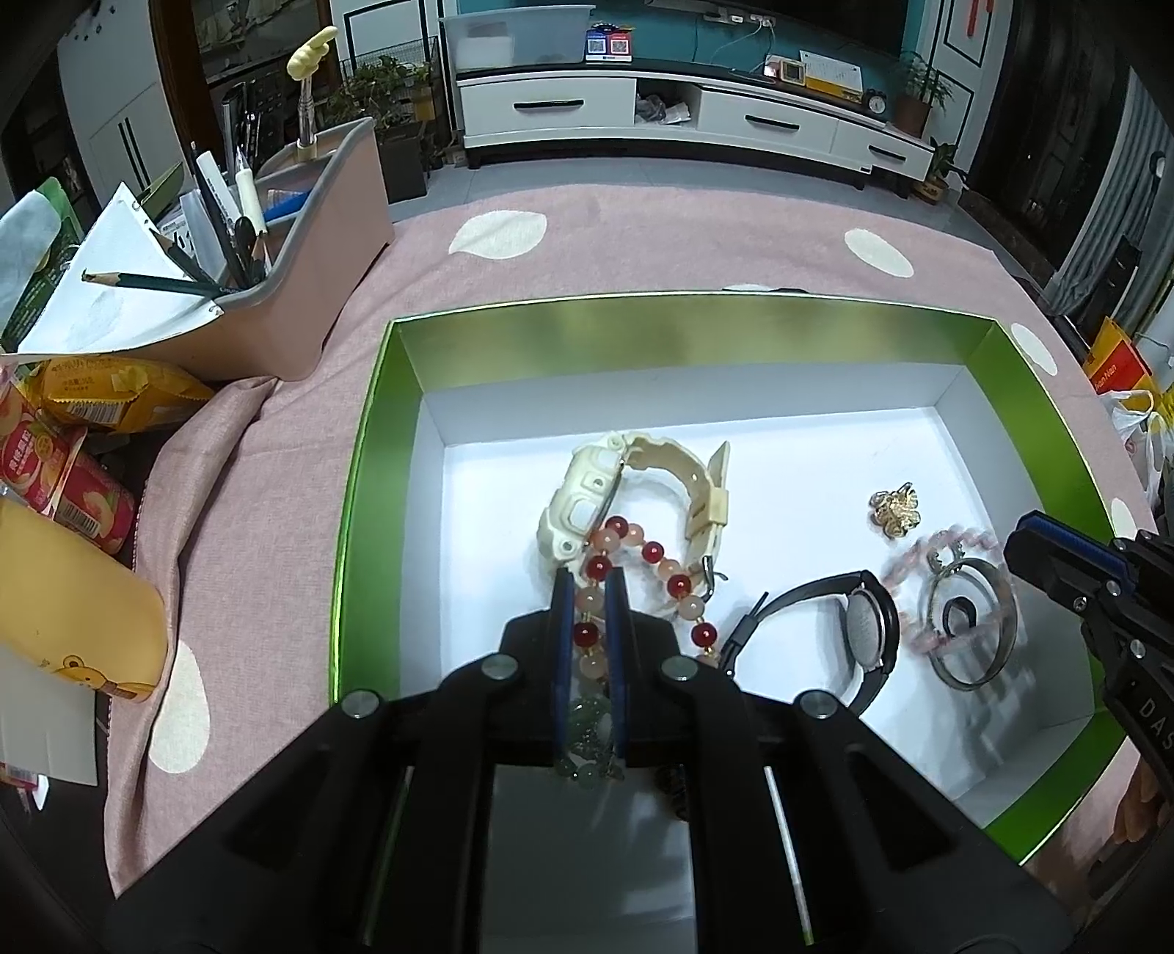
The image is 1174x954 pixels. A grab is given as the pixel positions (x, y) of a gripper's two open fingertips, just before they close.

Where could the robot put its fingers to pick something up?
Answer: [[878, 569], [909, 467]]

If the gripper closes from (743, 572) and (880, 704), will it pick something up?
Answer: Yes

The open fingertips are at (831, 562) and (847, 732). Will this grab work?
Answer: Yes

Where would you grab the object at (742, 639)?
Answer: [[804, 642], [827, 555]]

